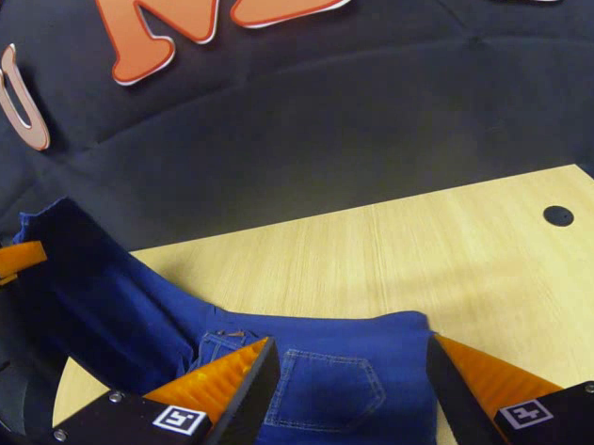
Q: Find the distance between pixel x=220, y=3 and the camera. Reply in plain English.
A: Around 9.9 inches.
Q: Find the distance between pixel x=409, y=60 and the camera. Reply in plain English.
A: Around 11.3 inches.
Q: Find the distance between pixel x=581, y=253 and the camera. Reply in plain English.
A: Around 9.3 inches.
